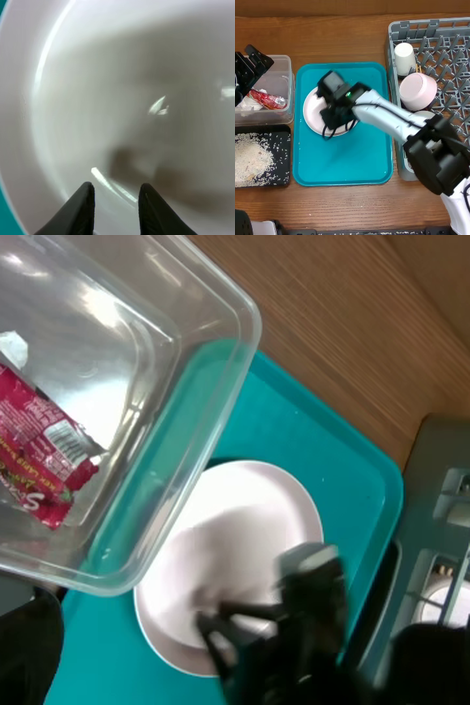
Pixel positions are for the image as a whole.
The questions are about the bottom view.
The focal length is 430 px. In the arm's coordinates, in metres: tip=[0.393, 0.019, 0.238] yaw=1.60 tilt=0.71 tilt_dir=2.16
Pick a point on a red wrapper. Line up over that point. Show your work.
Red wrapper: at (2, 431)
Where the gripper would land: (65, 493)
Gap right in the image ~ -0.034 m
Gap up in the image ~ 0.039 m
Image right, in the arm's axes = (cos(yaw), sin(yaw)) = (cos(1.60), sin(1.60)) = (-0.029, 1.000)
Image up, in the arm's axes = (-sin(yaw), cos(yaw)) = (-1.000, -0.029)
Move = gap right * image right + gap up * image up = -0.034 * (-0.029, 1.000) + 0.039 * (-1.000, -0.029) = (-0.038, -0.035) m
New position = tip + move = (0.393, 0.019) + (-0.038, -0.035) = (0.355, -0.016) m
Distance to move = sqrt((-0.038)**2 + (-0.035)**2) = 0.052 m
Lined up to begin with (within 0.02 m)? 0.052 >= 0.02, so no
